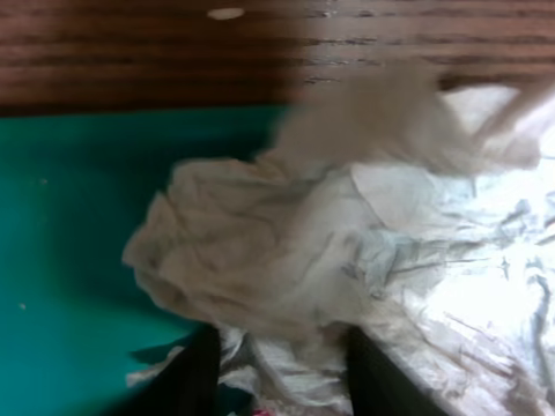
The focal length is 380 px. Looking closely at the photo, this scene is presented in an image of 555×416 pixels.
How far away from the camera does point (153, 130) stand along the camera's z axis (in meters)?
0.09

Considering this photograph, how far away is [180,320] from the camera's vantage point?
100mm

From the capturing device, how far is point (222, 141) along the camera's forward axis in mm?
87

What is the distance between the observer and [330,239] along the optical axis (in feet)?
0.29

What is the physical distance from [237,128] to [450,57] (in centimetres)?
5.2

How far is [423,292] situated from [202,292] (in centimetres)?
5.4

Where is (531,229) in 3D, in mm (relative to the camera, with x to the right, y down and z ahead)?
(64, 5, 93)

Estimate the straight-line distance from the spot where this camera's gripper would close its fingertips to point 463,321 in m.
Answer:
0.05

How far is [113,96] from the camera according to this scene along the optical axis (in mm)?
84

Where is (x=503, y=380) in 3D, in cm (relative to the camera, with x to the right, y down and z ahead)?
(6.2, 4.8, 10.1)

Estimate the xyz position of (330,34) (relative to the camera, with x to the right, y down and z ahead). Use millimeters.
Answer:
(12, -38, 82)

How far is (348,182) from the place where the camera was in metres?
0.09

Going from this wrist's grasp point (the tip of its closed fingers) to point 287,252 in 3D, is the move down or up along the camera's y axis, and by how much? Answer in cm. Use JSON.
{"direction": "up", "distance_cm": 2.4}

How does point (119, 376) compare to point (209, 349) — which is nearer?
point (209, 349)

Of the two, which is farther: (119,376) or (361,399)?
(119,376)

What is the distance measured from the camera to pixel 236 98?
86mm

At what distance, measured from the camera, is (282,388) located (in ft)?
0.31

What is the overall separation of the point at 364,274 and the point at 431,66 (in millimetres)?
51

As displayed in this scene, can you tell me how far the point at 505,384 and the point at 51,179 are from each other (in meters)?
0.13

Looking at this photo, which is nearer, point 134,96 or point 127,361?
point 134,96

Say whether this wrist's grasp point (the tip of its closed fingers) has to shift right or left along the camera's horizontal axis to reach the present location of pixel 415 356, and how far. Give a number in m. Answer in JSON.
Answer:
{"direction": "right", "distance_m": 0.034}

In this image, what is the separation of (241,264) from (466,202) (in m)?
0.06

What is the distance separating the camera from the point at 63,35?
0.08m

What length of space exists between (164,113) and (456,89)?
6.8 centimetres

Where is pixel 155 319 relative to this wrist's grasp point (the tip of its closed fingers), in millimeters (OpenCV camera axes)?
(-34, -5, 5)
